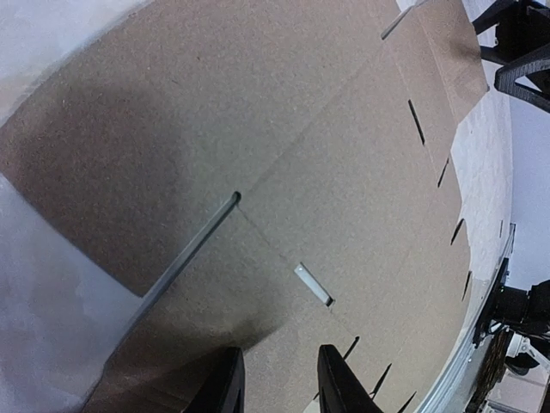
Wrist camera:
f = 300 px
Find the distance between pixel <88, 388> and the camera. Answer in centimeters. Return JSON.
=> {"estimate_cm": 6.5}
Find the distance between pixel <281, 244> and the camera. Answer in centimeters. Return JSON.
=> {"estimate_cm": 10.4}
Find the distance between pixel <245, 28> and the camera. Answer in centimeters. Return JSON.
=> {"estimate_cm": 8.3}
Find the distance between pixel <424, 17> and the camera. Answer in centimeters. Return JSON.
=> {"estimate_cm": 15.9}
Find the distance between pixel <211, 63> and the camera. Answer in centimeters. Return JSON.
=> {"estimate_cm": 7.9}
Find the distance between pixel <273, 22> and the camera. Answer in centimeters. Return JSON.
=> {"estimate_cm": 8.9}
